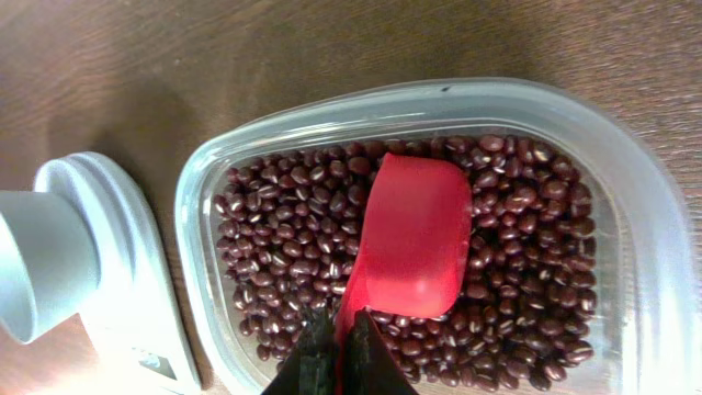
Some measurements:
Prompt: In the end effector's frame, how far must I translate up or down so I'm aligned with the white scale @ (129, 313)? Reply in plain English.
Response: Move the gripper 0.14 m down.

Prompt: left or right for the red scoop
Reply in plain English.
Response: The answer is right.

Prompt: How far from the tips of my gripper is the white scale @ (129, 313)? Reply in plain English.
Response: 0.28 m.

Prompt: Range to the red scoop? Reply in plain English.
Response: Looks like 0.10 m.

